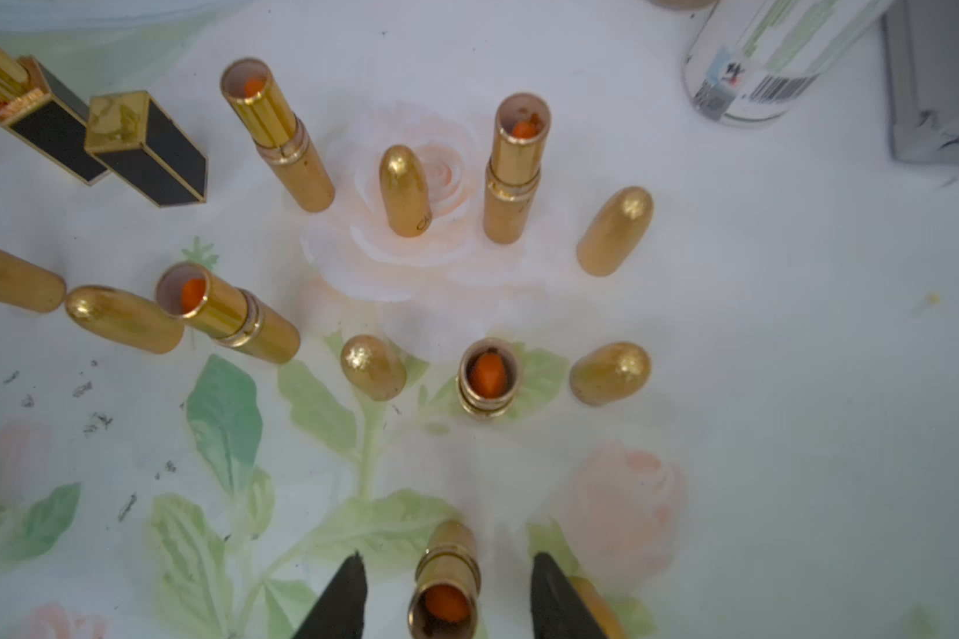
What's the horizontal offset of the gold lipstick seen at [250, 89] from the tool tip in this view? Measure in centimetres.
6.3 cm left
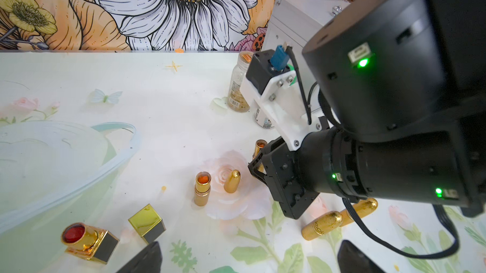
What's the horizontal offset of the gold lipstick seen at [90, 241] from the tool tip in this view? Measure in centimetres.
14.0 cm left
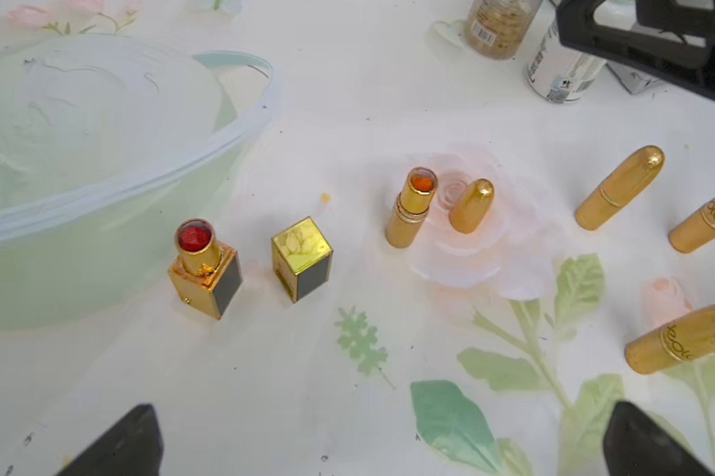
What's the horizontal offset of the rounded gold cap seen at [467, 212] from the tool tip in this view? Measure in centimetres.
4.9 cm right
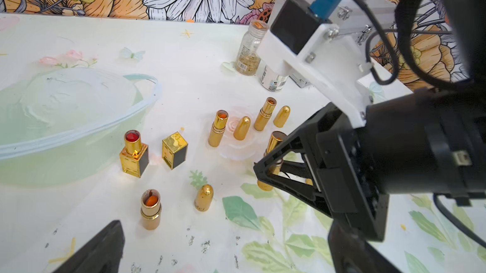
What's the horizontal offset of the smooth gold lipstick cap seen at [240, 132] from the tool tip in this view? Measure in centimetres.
1.8 cm right
